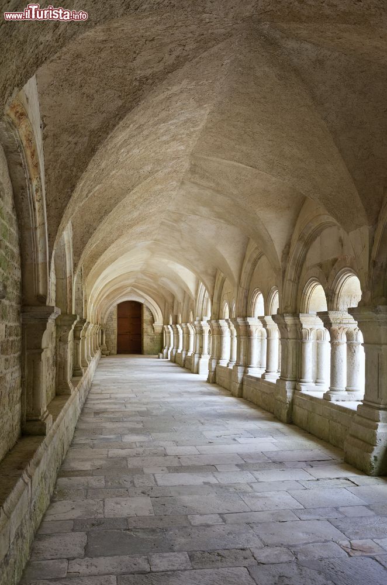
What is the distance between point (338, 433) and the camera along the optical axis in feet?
22.1

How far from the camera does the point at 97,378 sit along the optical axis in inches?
620

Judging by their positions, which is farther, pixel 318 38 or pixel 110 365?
pixel 110 365

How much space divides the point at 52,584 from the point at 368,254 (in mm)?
4587

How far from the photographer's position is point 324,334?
8.41 metres

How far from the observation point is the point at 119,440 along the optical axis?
7.01 meters

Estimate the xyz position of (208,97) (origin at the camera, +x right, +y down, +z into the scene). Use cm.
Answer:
(16, -196, 510)

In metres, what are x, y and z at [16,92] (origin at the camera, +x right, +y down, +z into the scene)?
(-0.95, -1.08, 2.73)

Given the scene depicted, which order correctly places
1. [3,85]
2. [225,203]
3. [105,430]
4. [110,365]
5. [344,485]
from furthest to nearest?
[110,365] → [225,203] → [105,430] → [344,485] → [3,85]

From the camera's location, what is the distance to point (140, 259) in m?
17.8

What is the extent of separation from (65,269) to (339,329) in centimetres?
415

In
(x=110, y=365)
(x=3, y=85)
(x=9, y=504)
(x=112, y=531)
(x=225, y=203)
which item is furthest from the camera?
(x=110, y=365)

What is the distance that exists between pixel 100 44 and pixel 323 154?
2895 millimetres

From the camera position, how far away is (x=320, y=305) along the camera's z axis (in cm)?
843

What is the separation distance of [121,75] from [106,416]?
6.27m

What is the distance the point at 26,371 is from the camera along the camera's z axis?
15.3ft

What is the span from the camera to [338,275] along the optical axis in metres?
7.12

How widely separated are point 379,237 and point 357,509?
2.89 meters

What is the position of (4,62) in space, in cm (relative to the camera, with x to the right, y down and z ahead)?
(-91, -110, 243)

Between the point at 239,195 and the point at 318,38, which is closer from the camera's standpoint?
the point at 318,38

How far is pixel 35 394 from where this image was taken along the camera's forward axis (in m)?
4.71

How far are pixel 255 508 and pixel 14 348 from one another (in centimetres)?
251

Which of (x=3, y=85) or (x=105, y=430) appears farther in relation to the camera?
(x=105, y=430)
